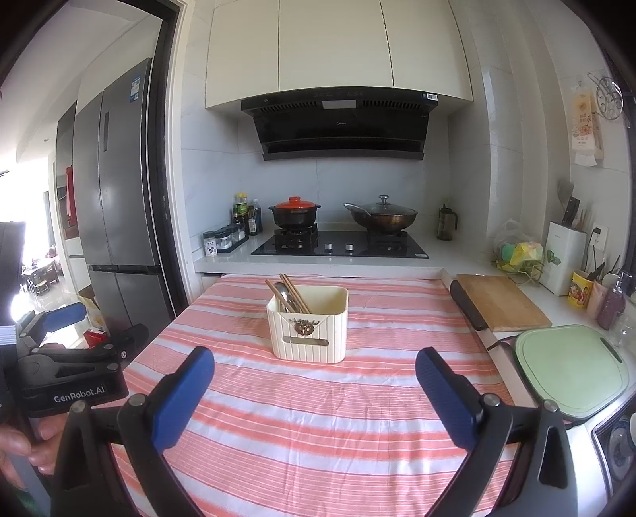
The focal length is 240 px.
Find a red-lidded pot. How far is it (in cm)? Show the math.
Position in the image: (297, 212)
Edges: (273, 213), (316, 211)
Apparent span = sqrt((316 - 273)^2 + (213 - 211)^2) = 43 px
Physical span: about 20.6 cm
Distance from the camera = focal length * physical span / apparent span = 240 * 20.6 / 43 = 115.0 cm
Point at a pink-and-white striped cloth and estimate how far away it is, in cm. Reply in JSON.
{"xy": [279, 437], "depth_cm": 33.7}
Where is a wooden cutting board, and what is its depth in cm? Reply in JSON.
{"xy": [507, 309], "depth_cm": 49.7}
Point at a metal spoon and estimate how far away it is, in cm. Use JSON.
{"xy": [279, 286], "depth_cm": 57.8}
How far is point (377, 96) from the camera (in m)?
0.815
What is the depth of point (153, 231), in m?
0.908
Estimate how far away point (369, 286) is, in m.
0.841
